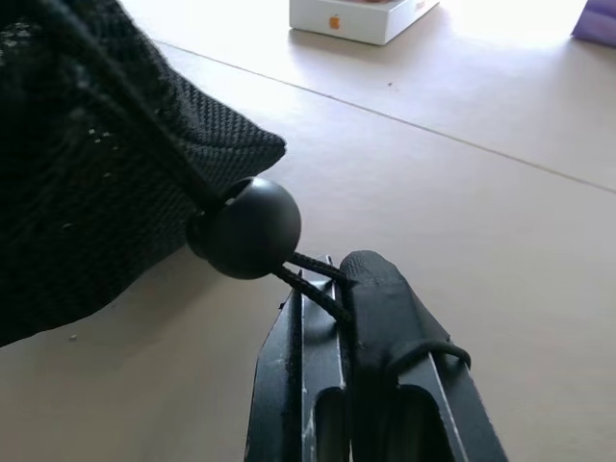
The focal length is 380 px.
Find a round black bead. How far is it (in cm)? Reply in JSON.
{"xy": [251, 236], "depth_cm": 6.9}
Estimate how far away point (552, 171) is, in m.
0.224
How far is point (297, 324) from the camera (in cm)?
7.0
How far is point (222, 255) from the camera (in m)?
0.070
